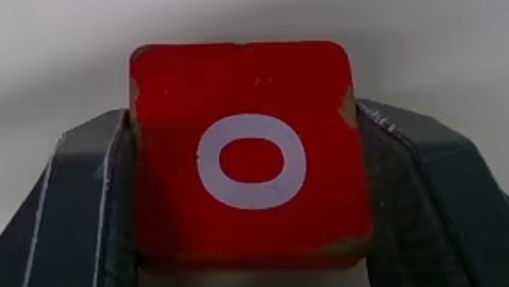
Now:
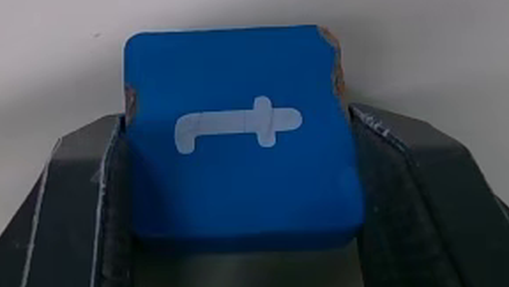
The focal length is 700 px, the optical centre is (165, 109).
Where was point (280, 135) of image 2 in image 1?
moved
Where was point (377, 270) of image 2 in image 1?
on the gripper
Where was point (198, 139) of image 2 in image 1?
moved
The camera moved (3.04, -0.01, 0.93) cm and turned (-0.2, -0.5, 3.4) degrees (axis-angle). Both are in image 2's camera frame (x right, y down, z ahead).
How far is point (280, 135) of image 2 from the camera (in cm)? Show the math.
In image 1: it moved, so can't triangulate
Depth ≈ 9.2 cm
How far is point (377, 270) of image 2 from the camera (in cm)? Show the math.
In image 1: it moves with the camera, so can't triangulate
Depth ≈ 8.1 cm
